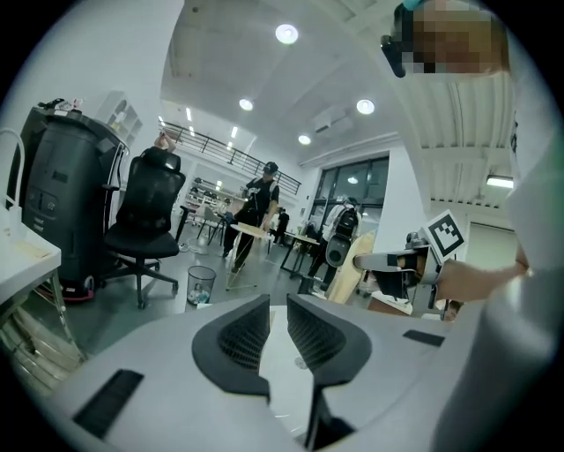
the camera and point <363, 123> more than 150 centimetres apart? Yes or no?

yes

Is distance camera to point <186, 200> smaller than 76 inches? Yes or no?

no

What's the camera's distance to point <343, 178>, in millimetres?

5233

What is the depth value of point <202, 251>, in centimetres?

211.1

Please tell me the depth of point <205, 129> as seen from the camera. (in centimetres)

591.5

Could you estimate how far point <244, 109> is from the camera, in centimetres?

461.4

